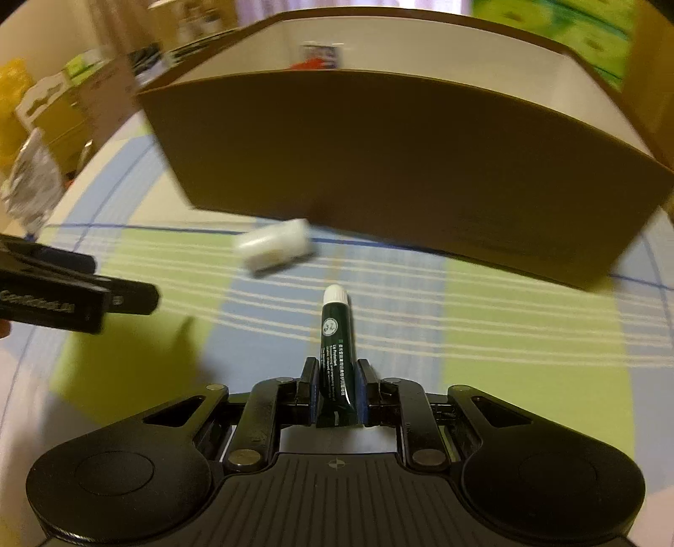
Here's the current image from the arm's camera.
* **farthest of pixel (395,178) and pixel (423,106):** pixel (395,178)
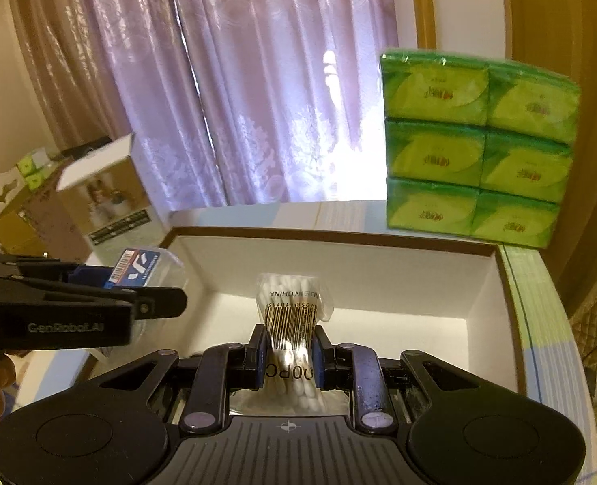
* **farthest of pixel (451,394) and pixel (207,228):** pixel (207,228)
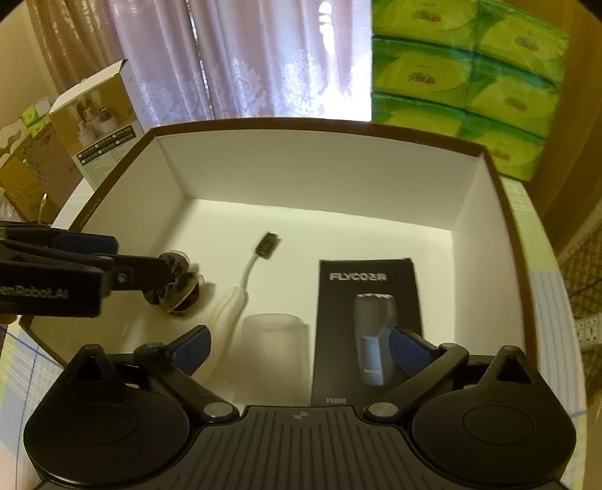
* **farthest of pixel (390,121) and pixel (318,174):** pixel (390,121)
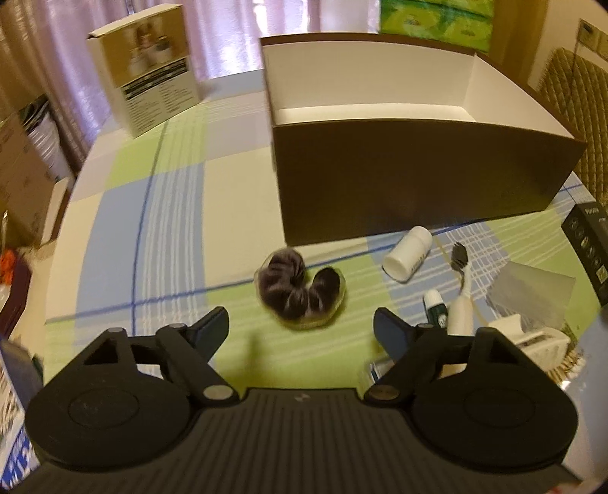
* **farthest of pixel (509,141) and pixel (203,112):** pixel (203,112)
